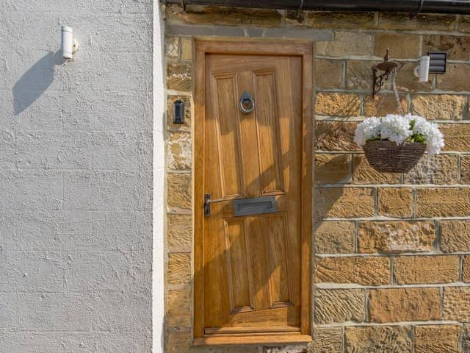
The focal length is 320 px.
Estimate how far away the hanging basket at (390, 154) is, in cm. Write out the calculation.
Endpoints: (362, 148), (425, 152)
True size ≈ 36.2 cm
Size in pixels = √((425 - 362)² + (152 - 148)²) = 63 px
Distance from the camera = focal length × true size / size in pixels = 320 × 36.2 / 63 = 183.9 cm
